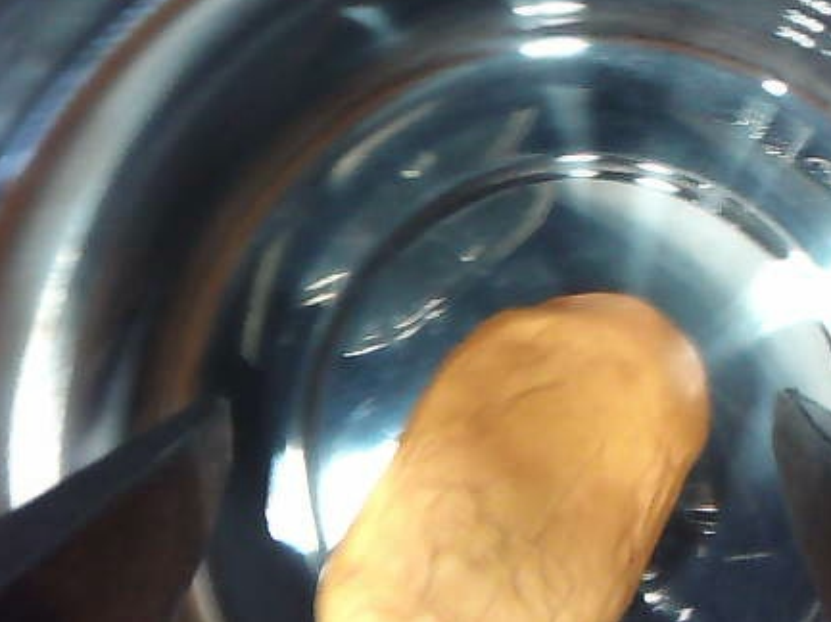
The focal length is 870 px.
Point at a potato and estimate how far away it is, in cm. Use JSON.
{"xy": [492, 561], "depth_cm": 13.7}
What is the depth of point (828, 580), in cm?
11.0
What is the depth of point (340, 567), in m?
0.147
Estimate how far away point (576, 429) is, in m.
0.141
